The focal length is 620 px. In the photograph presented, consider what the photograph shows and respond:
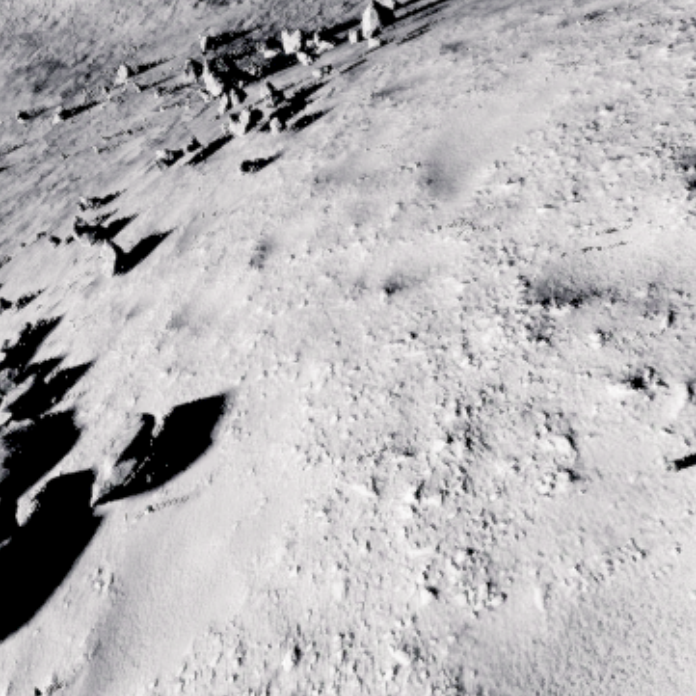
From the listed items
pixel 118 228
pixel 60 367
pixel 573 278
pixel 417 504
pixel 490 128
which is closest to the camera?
pixel 417 504

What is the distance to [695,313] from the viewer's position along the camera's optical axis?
263 cm

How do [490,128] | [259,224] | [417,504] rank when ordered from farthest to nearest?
[259,224]
[490,128]
[417,504]

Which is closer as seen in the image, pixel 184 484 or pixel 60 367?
pixel 184 484

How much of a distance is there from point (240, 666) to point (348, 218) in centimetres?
400

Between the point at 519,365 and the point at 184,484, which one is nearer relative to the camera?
the point at 519,365

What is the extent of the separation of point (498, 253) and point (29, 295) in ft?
33.4

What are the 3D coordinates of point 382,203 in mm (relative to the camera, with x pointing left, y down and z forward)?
(-337, -1236, 5564)

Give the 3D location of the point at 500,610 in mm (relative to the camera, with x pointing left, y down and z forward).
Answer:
(-577, 992, 2184)

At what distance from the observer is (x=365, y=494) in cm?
309

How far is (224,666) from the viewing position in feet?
9.30

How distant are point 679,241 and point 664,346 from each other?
720 millimetres

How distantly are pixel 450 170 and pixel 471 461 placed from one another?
316 cm

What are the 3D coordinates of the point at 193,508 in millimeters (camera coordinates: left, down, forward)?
(949, 1023, 3933)

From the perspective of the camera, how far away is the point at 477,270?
3937 millimetres

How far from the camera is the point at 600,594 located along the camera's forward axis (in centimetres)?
199

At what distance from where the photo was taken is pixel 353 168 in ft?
21.6

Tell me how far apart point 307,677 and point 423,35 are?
10.0 metres

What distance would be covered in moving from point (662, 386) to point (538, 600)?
1.04m

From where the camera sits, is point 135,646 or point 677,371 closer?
point 677,371

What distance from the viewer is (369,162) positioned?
6.45 metres

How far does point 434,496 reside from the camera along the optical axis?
2.79 metres

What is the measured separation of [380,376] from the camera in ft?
12.3
